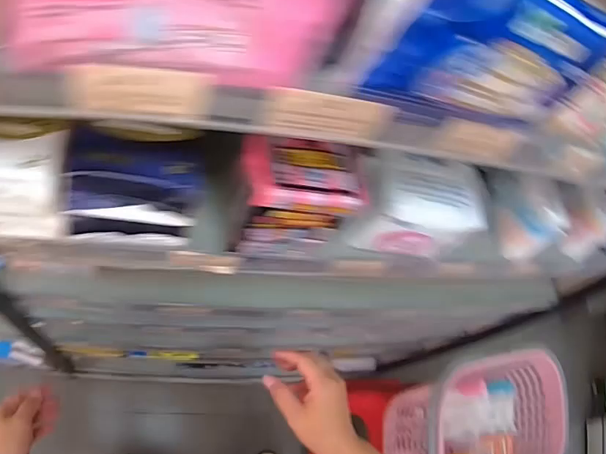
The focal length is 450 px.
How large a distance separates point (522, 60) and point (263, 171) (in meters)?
0.180

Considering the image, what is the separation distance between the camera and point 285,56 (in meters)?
0.175

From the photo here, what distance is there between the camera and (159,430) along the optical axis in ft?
4.766

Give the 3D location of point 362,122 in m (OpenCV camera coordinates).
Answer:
(0.030, -0.049, 0.213)

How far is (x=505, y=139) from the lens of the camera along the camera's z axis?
24.6 centimetres

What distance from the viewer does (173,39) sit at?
0.156 metres

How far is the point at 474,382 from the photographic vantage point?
96.1 centimetres

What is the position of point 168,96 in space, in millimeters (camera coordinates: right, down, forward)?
(-57, -56, 182)

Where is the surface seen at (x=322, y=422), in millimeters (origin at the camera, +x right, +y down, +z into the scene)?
(28, 195, 426)

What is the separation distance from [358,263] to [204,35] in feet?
0.928

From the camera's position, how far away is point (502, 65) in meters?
0.171

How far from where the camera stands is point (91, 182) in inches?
10.28

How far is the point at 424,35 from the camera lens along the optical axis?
162 millimetres

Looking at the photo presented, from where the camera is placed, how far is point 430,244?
1.311ft
